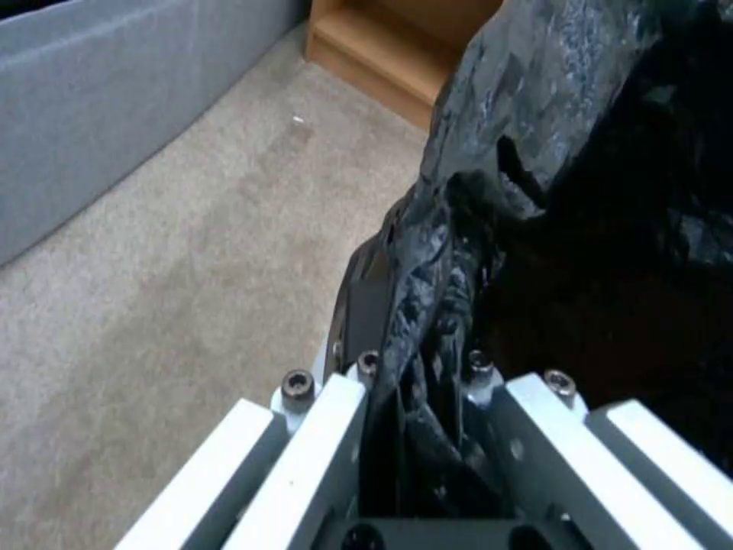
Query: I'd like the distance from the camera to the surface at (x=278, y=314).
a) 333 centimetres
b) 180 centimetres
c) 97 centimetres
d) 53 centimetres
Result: d) 53 centimetres
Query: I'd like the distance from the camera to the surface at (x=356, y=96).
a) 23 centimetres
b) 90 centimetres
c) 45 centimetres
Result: b) 90 centimetres
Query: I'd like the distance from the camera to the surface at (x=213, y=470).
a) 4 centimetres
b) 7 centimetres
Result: b) 7 centimetres
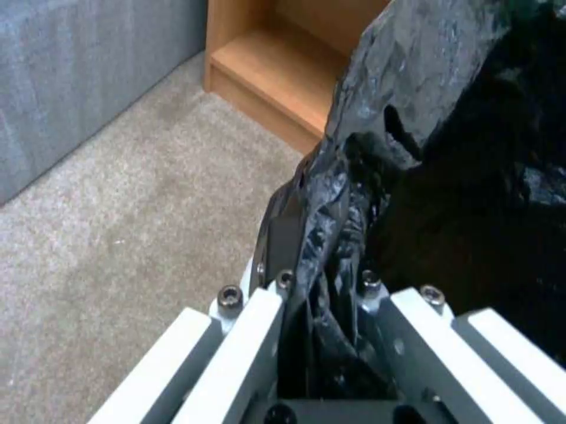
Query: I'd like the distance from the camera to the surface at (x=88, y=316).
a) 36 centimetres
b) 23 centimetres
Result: a) 36 centimetres
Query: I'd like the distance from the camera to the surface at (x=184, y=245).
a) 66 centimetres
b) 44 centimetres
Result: b) 44 centimetres
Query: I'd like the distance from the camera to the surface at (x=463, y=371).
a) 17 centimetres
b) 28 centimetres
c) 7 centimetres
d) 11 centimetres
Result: c) 7 centimetres
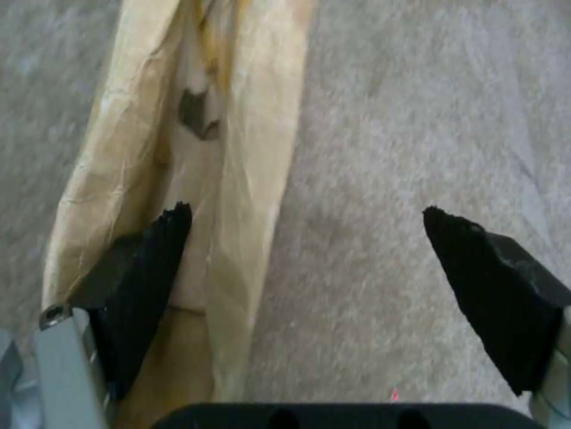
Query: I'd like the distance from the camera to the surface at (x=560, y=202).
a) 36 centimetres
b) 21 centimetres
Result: a) 36 centimetres
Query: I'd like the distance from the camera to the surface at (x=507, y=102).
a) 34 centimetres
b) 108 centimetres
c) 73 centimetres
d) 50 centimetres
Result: a) 34 centimetres
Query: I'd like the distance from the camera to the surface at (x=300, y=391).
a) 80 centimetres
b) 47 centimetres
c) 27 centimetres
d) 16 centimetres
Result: d) 16 centimetres
